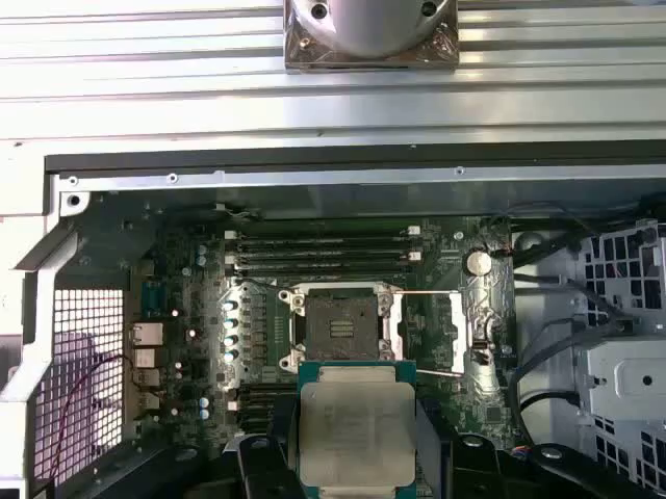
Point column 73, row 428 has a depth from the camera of 24.7 centimeters.
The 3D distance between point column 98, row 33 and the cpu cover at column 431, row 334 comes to 40.6 centimeters.
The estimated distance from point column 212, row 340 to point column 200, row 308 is 2.9 centimeters.
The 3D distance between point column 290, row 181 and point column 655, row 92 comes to 36.9 centimeters.
